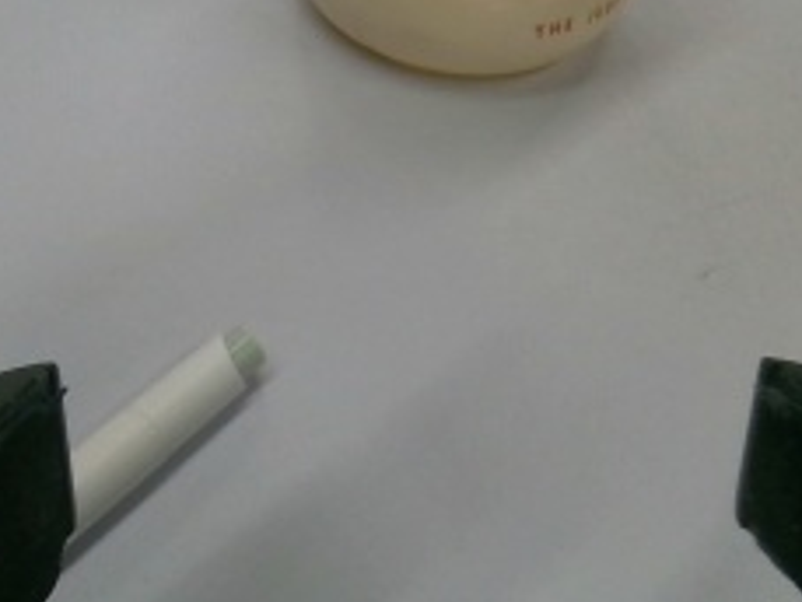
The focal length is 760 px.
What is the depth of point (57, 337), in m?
0.17
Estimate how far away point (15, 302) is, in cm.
17.1
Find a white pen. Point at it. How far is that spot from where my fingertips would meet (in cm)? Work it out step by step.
Where the fingertips would meet: at (395, 393), depth ≈ 11.2 cm
White pen: at (127, 449), depth ≈ 14.3 cm
Forward = object depth − fingertip depth = 14.3 − 11.2 = 3.1 cm
Right of the fingertips ≈ -4.8 cm
Down from the fingertips ≈ 1.2 cm
Straight-line distance = √(forward² + right² + down²) = √(3.1² + (-4.8)² + 1.2²) = 5.8 cm
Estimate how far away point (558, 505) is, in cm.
15.2
